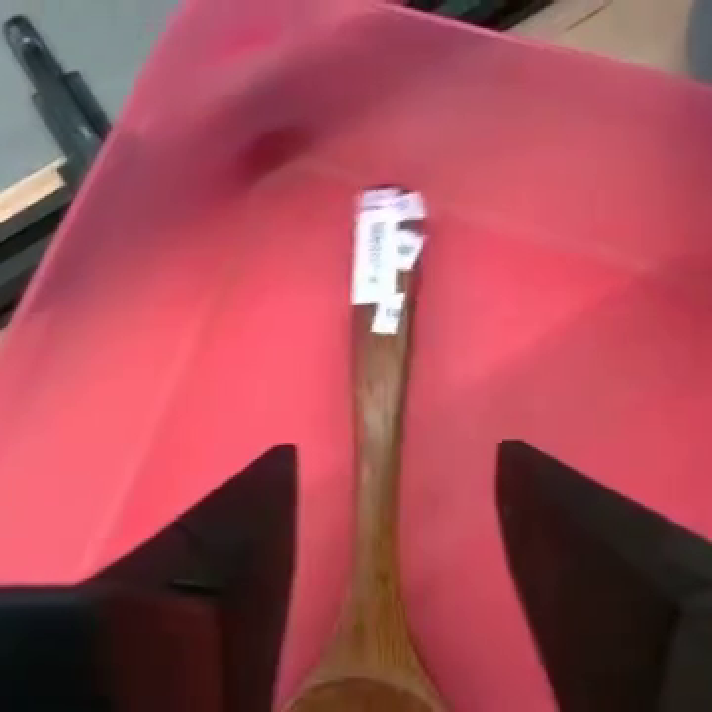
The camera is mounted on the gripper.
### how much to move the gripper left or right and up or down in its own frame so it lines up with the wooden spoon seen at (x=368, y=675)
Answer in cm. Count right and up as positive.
[-0.5, -7.6]

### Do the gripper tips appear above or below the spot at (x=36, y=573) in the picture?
above

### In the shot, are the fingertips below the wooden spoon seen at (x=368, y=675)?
no

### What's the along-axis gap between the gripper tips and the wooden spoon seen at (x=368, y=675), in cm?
3.0

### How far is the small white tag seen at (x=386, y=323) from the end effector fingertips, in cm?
8.4

